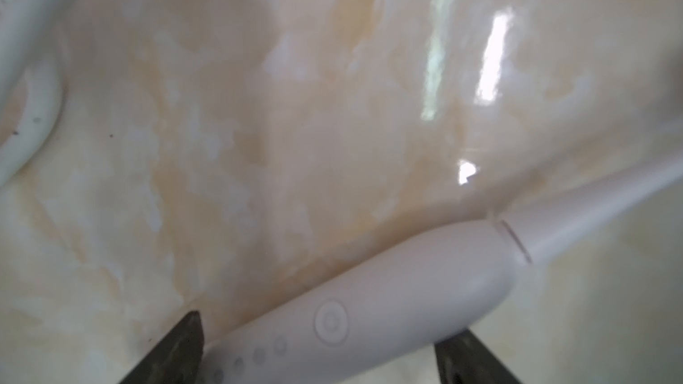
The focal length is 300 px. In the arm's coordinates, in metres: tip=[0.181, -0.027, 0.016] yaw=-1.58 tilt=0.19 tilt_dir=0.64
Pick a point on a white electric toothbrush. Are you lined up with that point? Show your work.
White electric toothbrush: at (364, 313)
Going straight down, the gripper lands at: (321, 332)
Gap right in the picture ≈ 0.012 m
Gap up in the picture ≈ 0.022 m
Picture right, in the arm's axes = (cos(yaw), sin(yaw)) = (cos(-1.58), sin(-1.58)) = (-0.009, -1.000)
Picture up, in the arm's axes = (-sin(yaw), cos(yaw)) = (1.000, -0.009)
Move = gap right × picture right + gap up × picture up = 0.012 × (-0.009, -1.000) + 0.022 × (1.000, -0.009) = (0.022, -0.012) m
Target = tip + move = (0.181, -0.027) + (0.022, -0.012) = (0.203, -0.039) m
Distance to move = √(0.022² + (-0.012)²) = 0.025 m
Lined up (within 0.02 m)? 0.025 ≥ 0.02, so no
